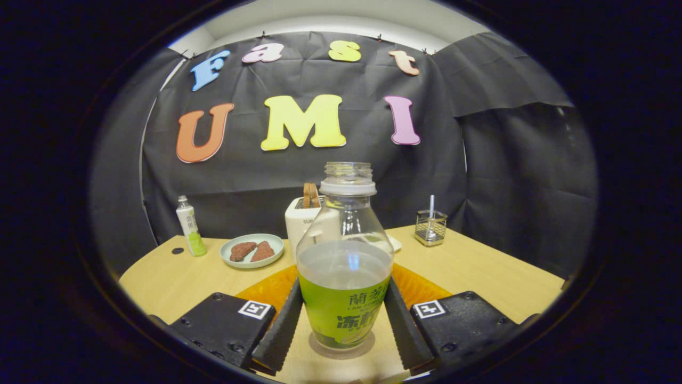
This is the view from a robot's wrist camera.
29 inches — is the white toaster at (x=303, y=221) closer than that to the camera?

Yes.

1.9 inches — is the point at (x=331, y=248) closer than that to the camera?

No.

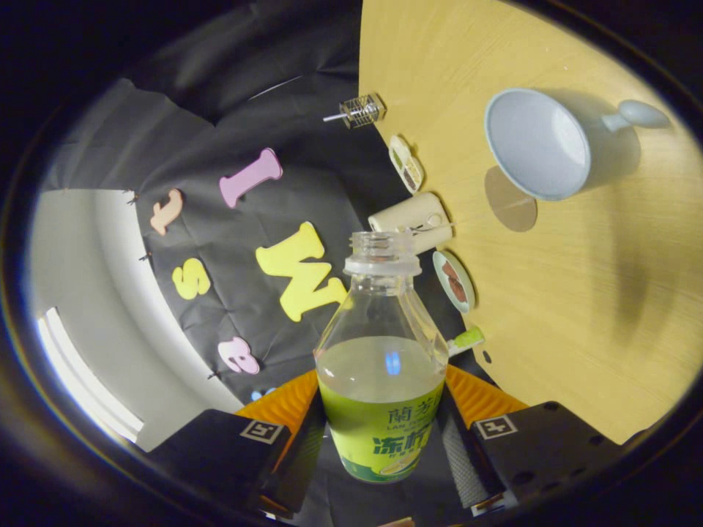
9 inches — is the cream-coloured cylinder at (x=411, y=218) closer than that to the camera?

No.

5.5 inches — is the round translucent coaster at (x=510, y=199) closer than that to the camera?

No.

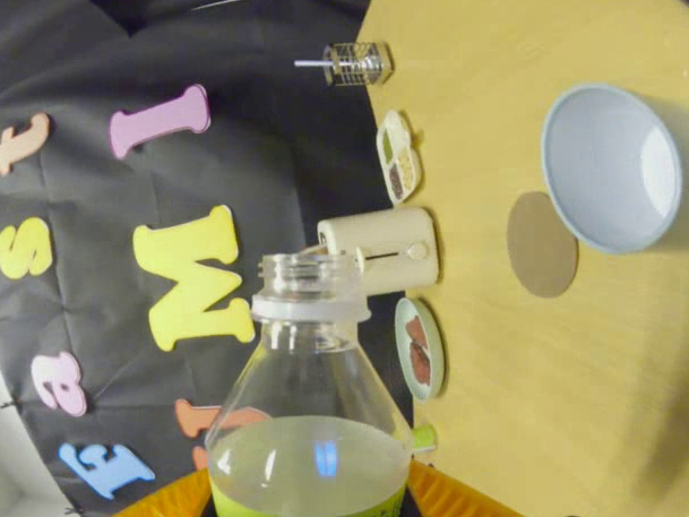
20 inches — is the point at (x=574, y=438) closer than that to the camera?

Yes.

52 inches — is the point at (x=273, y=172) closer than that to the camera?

Yes.

